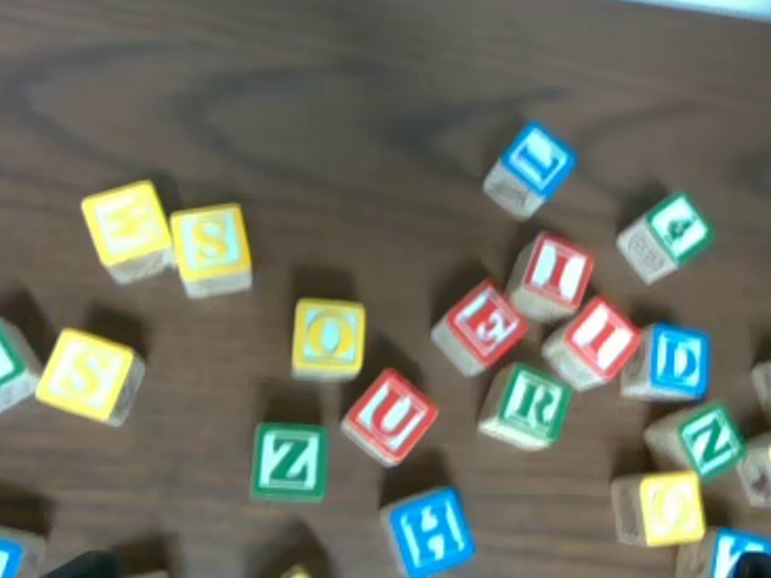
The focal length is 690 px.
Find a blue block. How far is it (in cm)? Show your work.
Location: (429, 528)
Opposite edges: (418, 496), (442, 569)
Apparent size = sqrt((442 - 418)^2 + (569 - 496)^2) = 77 px
Actual size ≈ 3.2 cm
Distance from the camera = focal length * actual size / apparent size = 690 * 3.2 / 77 = 28.7 cm
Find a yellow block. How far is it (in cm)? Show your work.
Location: (89, 364)
Opposite edges: (70, 411), (99, 339)
Apparent size = sqrt((99 - 70)^2 + (411 - 339)^2) = 78 px
Actual size ≈ 3.1 cm
Distance from the camera = focal length * actual size / apparent size = 690 * 3.1 / 78 = 27.4 cm
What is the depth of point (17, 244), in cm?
30.6
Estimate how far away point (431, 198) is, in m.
0.350
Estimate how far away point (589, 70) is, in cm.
38.4
